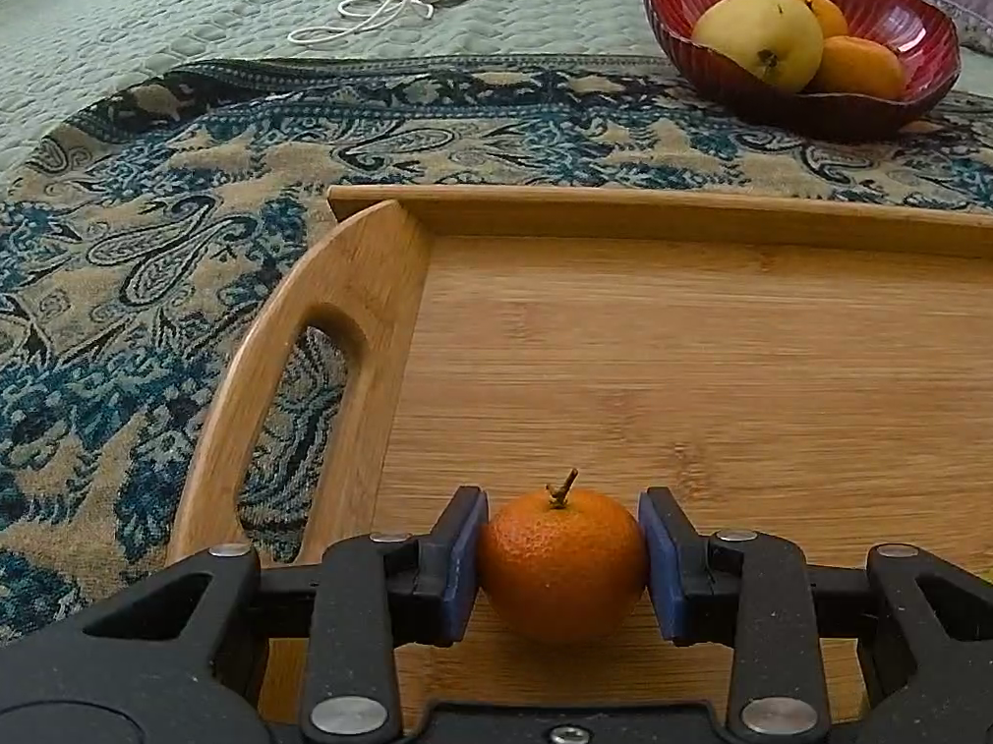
Prompt: Given that the large orange at (563, 564) won't move, must the wooden tray at (843, 377) go left or right to reach it?
Response: left

Prompt: With the gripper camera view in mind, would the large orange at (563, 564) be wider than 18 millimetres?
Response: yes

Prompt: Please state whether the large orange at (563, 564) is down or up from the wooden tray at (843, 377) in the image frame.
Response: down

Prompt: Suppose the wooden tray at (843, 377) doesn't move. Would the large orange at (563, 564) have to travel farther from the camera or closer to the camera to reach it?
Response: farther

